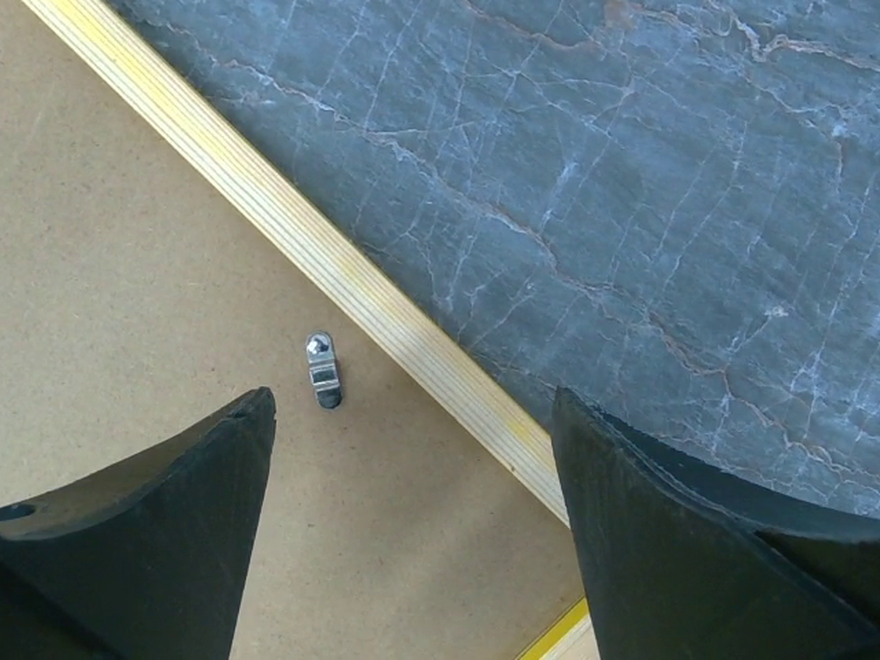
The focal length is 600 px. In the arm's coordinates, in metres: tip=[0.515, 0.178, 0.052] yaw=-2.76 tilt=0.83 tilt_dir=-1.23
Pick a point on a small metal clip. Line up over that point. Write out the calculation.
Small metal clip: pixel (319, 347)
Where the gripper would land: (407, 383)
Error right in the picture ~ -0.026 m
Error up in the picture ~ 0.010 m
Picture right, in the arm's axes = (cos(yaw), sin(yaw)) = (cos(-2.76), sin(-2.76)) = (-0.928, -0.372)
Picture up, in the arm's axes = (-sin(yaw), cos(yaw)) = (0.372, -0.928)
Move = error right * picture right + error up * picture up = -0.026 * (-0.928, -0.372) + 0.010 * (0.372, -0.928) = (0.028, 0.000) m
Target = tip + move = (0.515, 0.178) + (0.028, 0.000) = (0.543, 0.178) m
Length of the move = sqrt(0.028**2 + 0.000**2) = 0.028 m
Lined up before moving (within 0.02 m)? 0.028 >= 0.02, so no
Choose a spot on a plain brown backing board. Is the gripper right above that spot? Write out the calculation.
Plain brown backing board: pixel (73, 303)
Where the gripper would land: (407, 383)
Error right in the picture ~ -0.099 m
Error up in the picture ~ 0.024 m
Picture right, in the arm's axes = (cos(yaw), sin(yaw)) = (cos(-2.76), sin(-2.76)) = (-0.928, -0.372)
Picture up, in the arm's axes = (-sin(yaw), cos(yaw)) = (0.372, -0.928)
Move = error right * picture right + error up * picture up = -0.099 * (-0.928, -0.372) + 0.024 * (0.372, -0.928) = (0.101, 0.015) m
Target = tip + move = (0.515, 0.178) + (0.101, 0.015) = (0.616, 0.193) m
Length of the move = sqrt(0.101**2 + 0.015**2) = 0.102 m
Lined up (within 0.02 m)? 0.102 >= 0.02, so no
